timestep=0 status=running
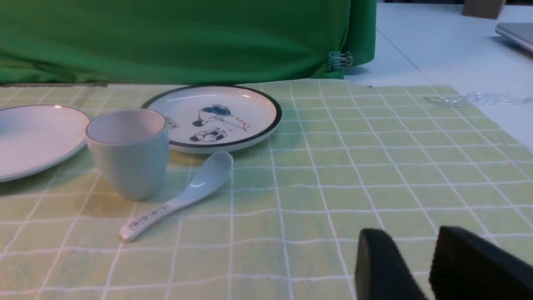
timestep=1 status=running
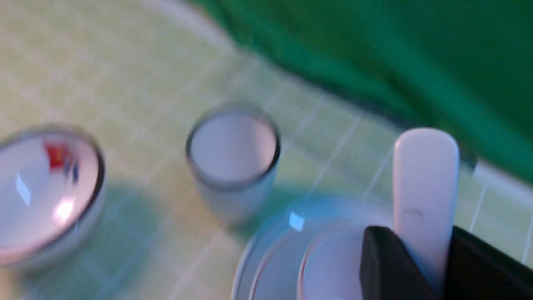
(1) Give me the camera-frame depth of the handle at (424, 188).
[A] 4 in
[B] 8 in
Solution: A
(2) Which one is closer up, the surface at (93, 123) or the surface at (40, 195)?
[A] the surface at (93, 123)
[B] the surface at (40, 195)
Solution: B
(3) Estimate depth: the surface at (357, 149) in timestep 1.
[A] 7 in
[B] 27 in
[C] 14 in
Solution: C
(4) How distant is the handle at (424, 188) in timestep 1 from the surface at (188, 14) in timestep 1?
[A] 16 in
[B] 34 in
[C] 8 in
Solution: A
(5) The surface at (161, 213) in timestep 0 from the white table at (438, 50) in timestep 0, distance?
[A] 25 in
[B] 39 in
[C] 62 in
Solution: A
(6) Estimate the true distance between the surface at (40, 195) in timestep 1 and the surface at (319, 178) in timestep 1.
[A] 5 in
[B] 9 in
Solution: B
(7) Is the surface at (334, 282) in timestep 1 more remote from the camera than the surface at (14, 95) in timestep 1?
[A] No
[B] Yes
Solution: A
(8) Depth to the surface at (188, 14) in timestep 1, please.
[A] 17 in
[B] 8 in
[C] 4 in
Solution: A
